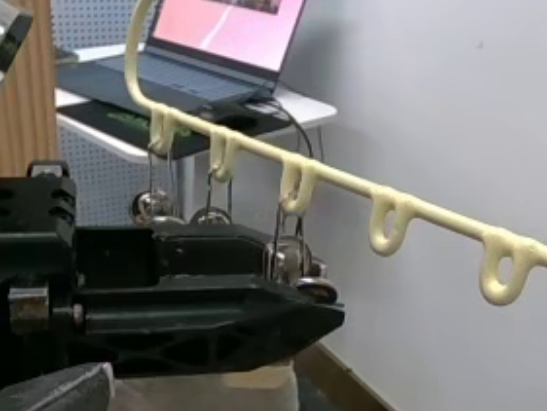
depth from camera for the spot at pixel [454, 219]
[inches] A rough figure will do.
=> 7 inches, roughly.
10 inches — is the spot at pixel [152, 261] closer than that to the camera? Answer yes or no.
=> Yes.
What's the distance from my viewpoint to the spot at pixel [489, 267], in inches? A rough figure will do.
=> I'd say 7 inches.
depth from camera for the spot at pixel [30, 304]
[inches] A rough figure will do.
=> 7 inches.
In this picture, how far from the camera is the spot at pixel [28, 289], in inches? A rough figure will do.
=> Approximately 7 inches.
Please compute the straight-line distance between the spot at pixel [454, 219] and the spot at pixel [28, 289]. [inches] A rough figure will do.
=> Close to 4 inches.
